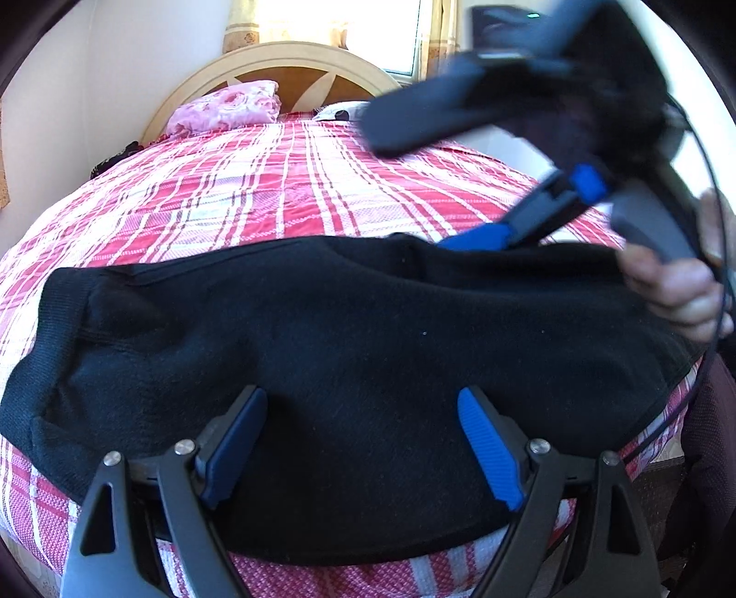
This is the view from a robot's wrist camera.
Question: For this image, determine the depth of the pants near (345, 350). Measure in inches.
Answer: Depth: 4.6 in.

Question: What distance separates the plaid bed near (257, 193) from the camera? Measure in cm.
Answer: Maybe 29.0 cm.

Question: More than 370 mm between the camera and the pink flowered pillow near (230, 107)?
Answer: yes

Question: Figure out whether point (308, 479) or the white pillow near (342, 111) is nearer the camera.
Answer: The nearer one is point (308, 479).

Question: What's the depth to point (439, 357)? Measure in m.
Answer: That's 0.118 m.

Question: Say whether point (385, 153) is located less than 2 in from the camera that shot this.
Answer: no

